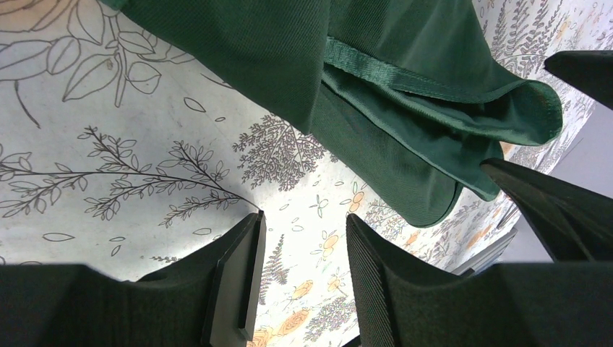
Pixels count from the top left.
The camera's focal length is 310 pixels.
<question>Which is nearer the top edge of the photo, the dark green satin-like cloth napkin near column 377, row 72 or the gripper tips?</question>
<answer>The dark green satin-like cloth napkin near column 377, row 72</answer>
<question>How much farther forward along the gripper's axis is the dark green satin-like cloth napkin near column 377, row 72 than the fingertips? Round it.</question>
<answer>1 in</answer>
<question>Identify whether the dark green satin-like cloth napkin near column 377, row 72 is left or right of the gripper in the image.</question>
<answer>Right</answer>
